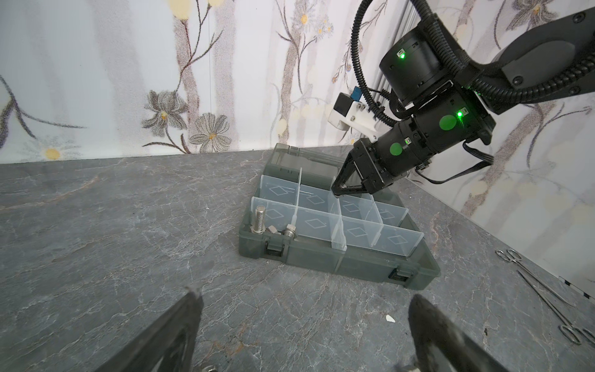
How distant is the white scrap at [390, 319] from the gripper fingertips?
24.2 cm
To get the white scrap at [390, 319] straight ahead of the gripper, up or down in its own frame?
down
